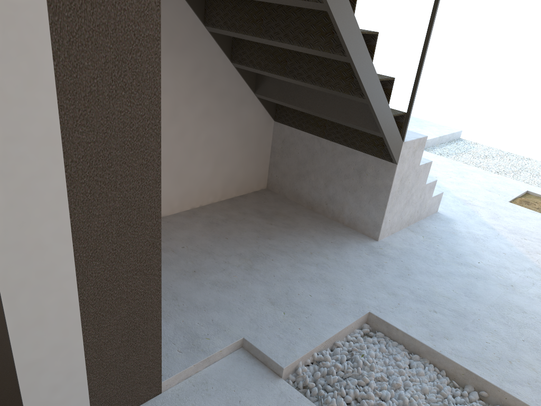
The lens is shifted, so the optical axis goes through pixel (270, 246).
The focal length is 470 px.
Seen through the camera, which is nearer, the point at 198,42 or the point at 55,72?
the point at 55,72

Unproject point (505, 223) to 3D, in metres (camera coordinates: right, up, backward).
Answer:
(1.98, 0.20, -3.93)

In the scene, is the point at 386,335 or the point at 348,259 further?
the point at 348,259

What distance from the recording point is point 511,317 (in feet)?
8.84

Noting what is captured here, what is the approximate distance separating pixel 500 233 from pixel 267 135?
202cm

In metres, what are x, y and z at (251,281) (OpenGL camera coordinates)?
(-0.11, -0.20, -2.72)

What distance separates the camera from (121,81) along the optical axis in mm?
1295

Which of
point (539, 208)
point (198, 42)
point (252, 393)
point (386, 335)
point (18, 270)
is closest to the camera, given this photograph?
point (18, 270)

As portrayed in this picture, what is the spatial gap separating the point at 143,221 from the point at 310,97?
1929 millimetres

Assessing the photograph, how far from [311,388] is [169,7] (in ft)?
7.41

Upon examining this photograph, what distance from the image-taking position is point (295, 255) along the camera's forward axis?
10.0 feet

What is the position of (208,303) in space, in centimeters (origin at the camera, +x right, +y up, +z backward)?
(-33, -30, -250)

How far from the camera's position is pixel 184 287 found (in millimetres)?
2595

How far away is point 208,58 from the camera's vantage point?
3.05 metres

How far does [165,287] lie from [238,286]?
16.0 inches

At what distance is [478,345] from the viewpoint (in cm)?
244

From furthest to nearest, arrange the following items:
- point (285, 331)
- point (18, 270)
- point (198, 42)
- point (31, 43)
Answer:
point (198, 42)
point (285, 331)
point (18, 270)
point (31, 43)

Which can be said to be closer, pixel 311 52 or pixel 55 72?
pixel 55 72

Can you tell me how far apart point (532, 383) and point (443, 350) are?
419mm

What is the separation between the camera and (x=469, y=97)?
14.5 metres

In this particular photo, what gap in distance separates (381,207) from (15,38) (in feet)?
8.51

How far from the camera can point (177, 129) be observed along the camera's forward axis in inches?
122

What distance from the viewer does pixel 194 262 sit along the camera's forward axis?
2838 mm
